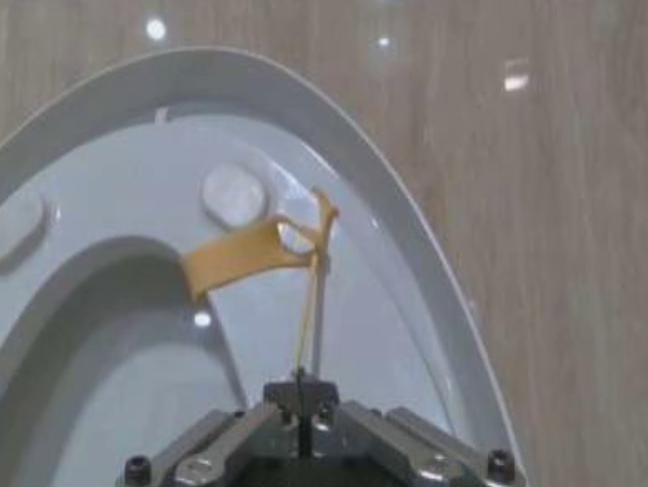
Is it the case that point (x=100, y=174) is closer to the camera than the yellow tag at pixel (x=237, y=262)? no
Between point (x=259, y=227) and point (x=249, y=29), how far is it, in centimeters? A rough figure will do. around 38 cm
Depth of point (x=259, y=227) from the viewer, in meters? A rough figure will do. around 0.24 m
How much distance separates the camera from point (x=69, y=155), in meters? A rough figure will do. around 0.30 m
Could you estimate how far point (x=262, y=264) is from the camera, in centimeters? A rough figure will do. around 23 cm
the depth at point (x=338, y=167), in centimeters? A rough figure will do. around 27 cm
